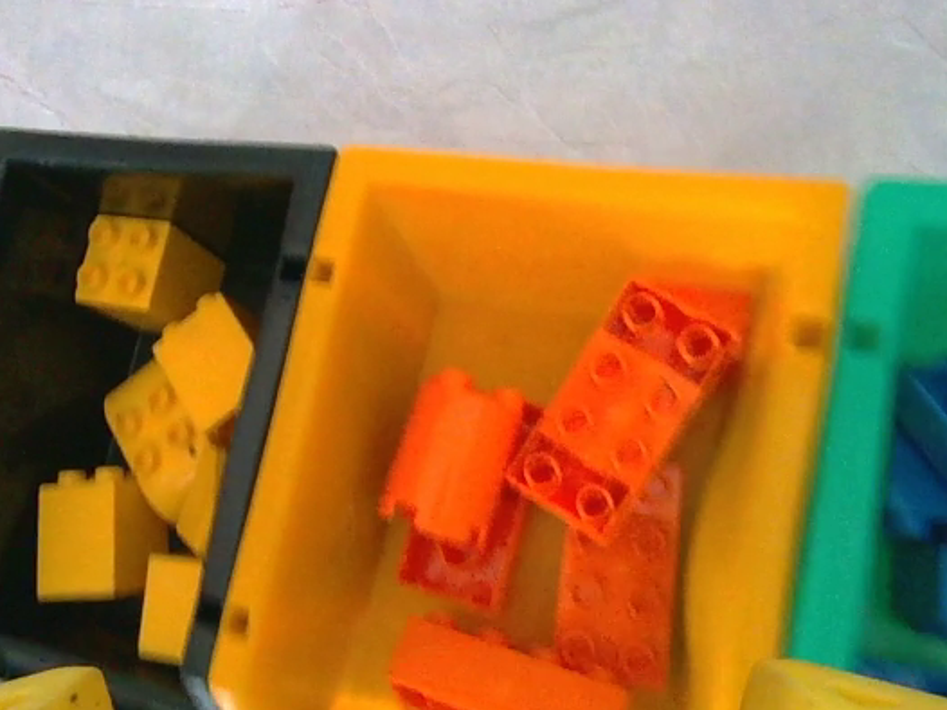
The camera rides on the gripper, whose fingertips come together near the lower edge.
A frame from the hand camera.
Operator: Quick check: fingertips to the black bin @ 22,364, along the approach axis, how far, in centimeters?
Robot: 15 cm.
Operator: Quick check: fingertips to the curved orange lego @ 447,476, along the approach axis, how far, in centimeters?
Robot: 9 cm.
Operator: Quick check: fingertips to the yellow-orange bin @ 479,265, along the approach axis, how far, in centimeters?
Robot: 14 cm.
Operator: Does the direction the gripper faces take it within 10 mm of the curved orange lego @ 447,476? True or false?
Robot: false
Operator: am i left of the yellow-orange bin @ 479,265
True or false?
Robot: true
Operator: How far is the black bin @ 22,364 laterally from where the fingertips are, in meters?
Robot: My estimate is 0.13 m to the left.
